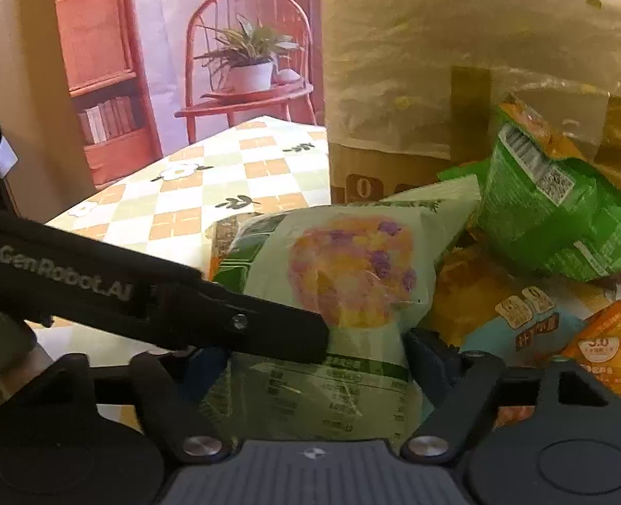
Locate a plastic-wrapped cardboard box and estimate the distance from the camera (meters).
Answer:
(498, 53), 0.206 meters

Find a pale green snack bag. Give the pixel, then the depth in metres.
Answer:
[349,280], 0.131 metres

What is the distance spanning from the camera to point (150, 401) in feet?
0.228

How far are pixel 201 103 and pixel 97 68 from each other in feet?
1.072

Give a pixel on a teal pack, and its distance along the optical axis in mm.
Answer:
(514, 311), 183 mm

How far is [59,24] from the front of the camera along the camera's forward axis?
69.9cm

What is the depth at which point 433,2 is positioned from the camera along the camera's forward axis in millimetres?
207

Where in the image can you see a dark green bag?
(566, 218)

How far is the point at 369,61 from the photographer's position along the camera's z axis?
0.258 metres

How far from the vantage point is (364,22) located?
242mm

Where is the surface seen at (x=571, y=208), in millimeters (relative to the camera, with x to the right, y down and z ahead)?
(132, -21, 162)

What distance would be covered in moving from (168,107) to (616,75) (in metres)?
1.050

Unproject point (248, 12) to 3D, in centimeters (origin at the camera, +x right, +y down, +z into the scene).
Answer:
(-18.3, -69.8, 95.9)

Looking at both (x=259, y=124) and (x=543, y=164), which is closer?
(x=543, y=164)

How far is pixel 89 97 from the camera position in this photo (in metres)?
0.841

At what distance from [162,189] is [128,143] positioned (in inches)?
24.93

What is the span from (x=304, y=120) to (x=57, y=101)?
0.803 metres

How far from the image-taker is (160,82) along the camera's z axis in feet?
3.059

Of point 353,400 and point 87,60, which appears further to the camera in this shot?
point 87,60

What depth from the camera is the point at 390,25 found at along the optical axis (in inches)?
9.18
